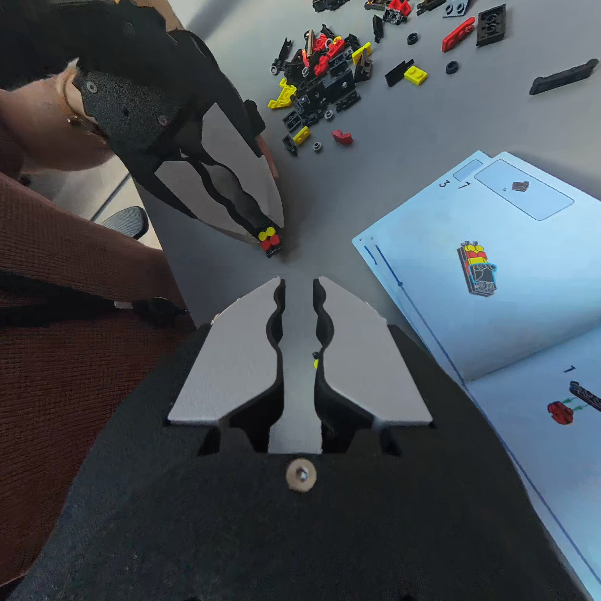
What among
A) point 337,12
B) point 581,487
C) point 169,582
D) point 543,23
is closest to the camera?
point 169,582

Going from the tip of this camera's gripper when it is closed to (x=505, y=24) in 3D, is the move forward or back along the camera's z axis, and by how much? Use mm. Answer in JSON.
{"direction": "forward", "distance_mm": 31}

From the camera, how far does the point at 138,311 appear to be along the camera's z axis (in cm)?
25.7

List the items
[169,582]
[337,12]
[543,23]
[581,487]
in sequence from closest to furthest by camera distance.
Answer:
1. [169,582]
2. [581,487]
3. [543,23]
4. [337,12]

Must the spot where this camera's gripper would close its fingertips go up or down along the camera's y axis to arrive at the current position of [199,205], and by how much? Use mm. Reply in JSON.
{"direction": "up", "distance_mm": 63}

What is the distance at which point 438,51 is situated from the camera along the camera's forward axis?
197 millimetres

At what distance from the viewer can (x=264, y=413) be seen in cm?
7.0

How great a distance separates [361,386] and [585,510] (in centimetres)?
15.7

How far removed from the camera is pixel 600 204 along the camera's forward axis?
0.404 feet

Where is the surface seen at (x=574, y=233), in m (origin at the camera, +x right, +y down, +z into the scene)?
(0.135, -0.033, 0.125)

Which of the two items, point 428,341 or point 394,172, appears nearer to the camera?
point 428,341

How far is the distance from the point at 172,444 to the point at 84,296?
231mm

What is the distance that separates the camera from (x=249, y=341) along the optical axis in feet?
0.281

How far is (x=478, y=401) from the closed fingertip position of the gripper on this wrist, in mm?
127

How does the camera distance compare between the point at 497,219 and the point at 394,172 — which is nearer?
the point at 497,219

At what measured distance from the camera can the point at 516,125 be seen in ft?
0.544

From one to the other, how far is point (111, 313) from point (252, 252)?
14.5cm

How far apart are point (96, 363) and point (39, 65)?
19.7 cm

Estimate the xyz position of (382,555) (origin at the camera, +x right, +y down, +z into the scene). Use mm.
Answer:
(13, 40, 40)

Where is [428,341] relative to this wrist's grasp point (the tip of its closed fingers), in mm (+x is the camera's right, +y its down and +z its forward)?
(74, 34, 2)

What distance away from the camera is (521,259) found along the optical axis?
0.133 meters

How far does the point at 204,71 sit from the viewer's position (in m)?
0.154

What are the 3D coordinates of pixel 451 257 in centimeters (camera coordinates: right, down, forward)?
(9.1, -2.6, 15.3)

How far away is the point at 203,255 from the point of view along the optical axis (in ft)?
0.877

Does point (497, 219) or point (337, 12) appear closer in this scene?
point (497, 219)

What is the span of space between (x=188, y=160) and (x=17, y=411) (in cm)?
20.5

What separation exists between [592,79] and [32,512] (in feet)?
1.473
